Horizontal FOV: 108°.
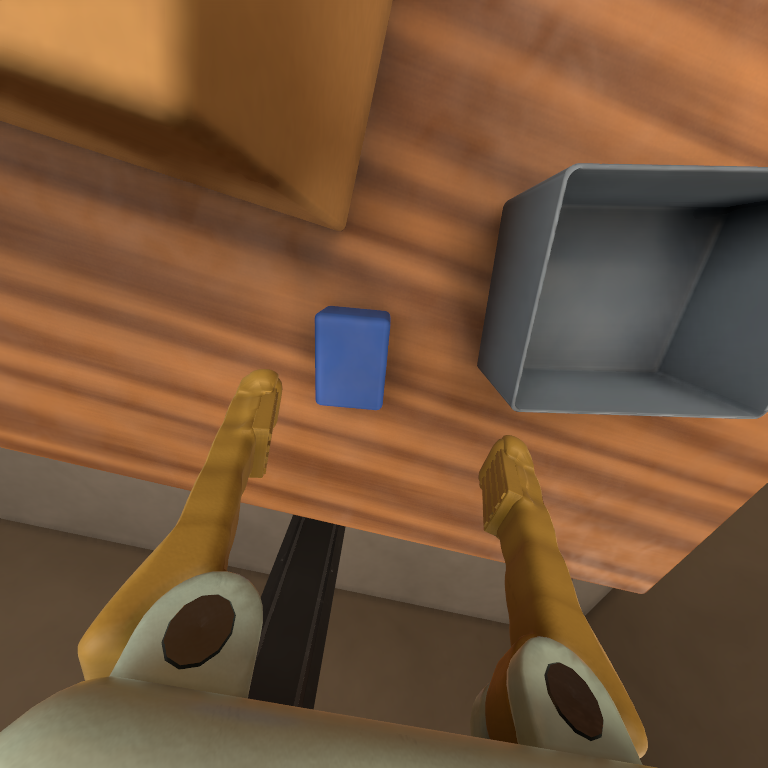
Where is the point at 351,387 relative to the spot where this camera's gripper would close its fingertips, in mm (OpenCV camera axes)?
(-27, -19, 82)

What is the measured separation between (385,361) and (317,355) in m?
0.051

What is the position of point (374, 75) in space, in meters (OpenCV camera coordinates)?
(-0.006, -0.184, 0.166)

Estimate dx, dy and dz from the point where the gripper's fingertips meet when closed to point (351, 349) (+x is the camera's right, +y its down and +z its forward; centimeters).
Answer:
(-2.5, -4.7, 7.0)

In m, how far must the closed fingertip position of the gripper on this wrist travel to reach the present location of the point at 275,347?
0.160

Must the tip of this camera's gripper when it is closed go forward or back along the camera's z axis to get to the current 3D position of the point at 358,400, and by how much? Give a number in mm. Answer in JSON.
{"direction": "forward", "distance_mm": 86}

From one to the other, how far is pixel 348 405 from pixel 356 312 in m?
0.073

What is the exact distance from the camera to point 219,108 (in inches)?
2.11

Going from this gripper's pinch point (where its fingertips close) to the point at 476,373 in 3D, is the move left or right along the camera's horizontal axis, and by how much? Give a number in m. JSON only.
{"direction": "right", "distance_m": 0.083}

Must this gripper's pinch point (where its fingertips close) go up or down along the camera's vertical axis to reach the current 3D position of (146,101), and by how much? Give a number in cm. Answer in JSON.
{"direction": "up", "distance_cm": 6.8}

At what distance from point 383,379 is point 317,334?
0.194 feet

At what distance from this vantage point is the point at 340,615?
1.435 meters

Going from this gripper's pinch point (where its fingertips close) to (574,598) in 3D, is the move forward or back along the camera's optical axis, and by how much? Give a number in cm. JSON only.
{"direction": "back", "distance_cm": 6.5}

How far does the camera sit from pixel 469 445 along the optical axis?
0.285m

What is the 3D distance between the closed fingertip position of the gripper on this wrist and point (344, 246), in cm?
15.4

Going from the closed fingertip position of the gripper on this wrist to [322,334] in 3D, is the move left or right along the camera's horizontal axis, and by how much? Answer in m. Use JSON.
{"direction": "left", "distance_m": 0.046}

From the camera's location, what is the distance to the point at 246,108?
0.201ft

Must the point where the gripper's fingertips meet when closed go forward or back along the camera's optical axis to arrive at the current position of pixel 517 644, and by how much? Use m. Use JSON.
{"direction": "back", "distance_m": 0.074}

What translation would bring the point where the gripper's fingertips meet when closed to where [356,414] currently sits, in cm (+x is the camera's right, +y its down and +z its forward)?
(-2.8, 0.9, 14.0)

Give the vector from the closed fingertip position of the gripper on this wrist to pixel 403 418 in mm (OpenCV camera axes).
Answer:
(18, 13, 140)
